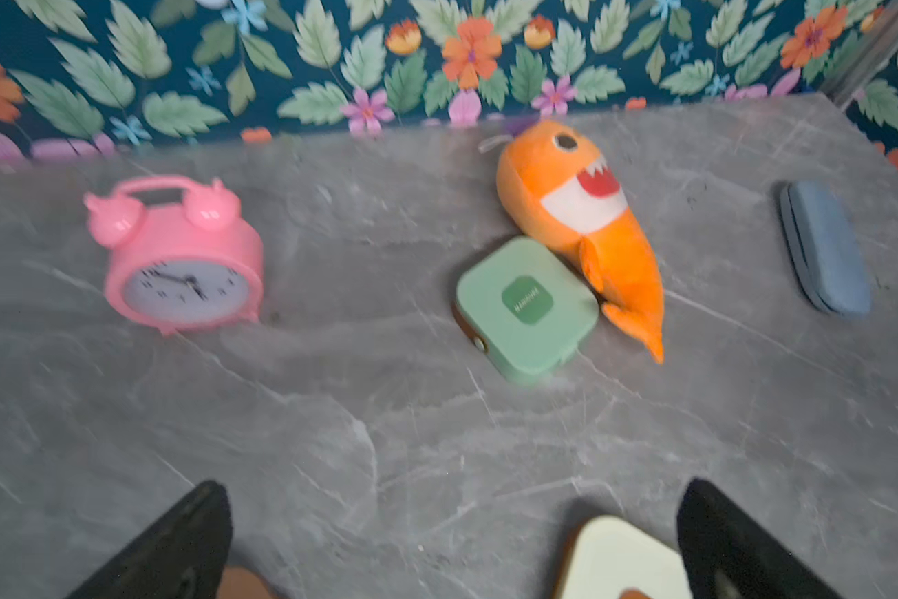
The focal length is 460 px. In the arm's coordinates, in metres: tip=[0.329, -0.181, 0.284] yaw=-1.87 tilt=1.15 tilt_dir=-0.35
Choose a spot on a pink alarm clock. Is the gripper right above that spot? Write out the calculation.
Pink alarm clock: at (180, 256)
Where the gripper would land: (416, 596)
Error right in the picture: about -0.175 m
Error up in the picture: about 0.172 m
Picture right, in the arm's axes = (cos(yaw), sin(yaw)) = (cos(-1.87), sin(-1.87)) = (-0.295, -0.956)
Picture up, in the arm's axes = (-sin(yaw), cos(yaw)) = (0.956, -0.295)
Move = error right * picture right + error up * picture up = -0.175 * (-0.295, -0.956) + 0.172 * (0.956, -0.295) = (0.216, 0.117) m
Target = tip + move = (0.329, -0.181) + (0.216, 0.117) = (0.545, -0.064) m
Distance to move = sqrt(0.216^2 + 0.117^2) = 0.246 m
Lined up (within 0.02 m)? 0.246 >= 0.02, so no
